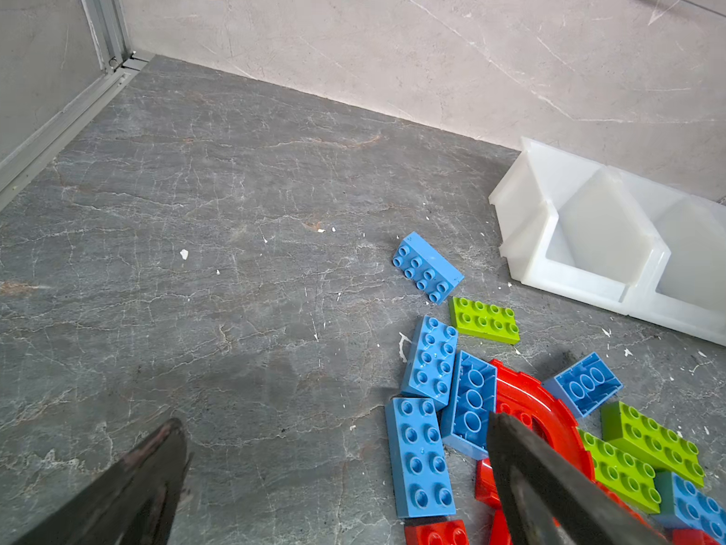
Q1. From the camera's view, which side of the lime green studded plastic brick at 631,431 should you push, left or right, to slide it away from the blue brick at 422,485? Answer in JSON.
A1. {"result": "left"}

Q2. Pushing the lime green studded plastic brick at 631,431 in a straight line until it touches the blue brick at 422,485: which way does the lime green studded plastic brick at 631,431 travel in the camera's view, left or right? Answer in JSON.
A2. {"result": "left"}

